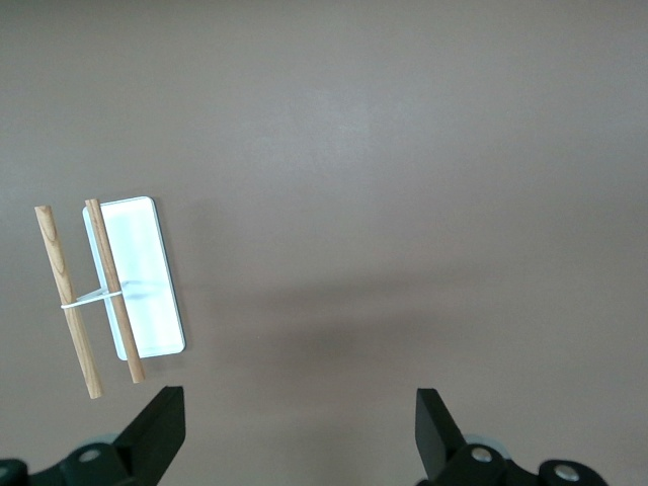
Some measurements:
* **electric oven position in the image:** no electric oven in this image
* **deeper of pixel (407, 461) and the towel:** can't see any towel
